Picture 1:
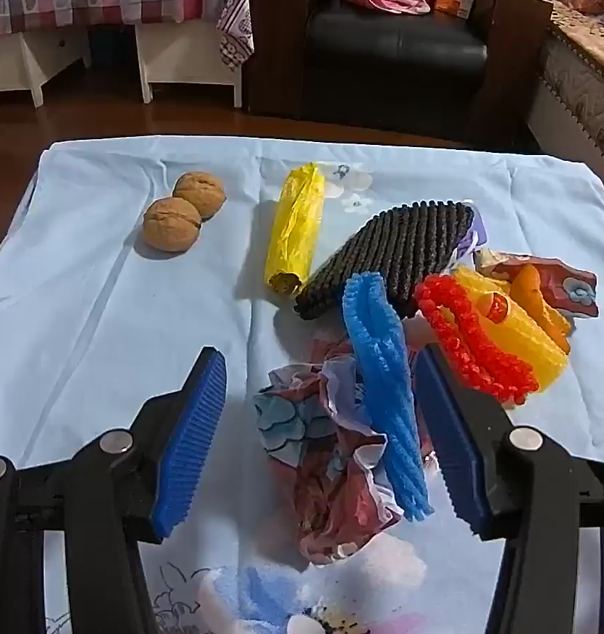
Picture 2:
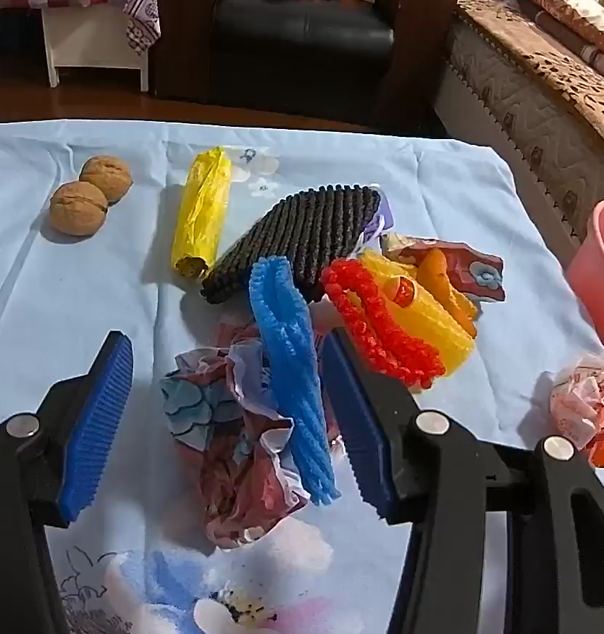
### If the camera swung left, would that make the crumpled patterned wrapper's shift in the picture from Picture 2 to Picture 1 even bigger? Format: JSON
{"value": "yes"}

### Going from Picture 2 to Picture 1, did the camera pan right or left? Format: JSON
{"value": "left"}

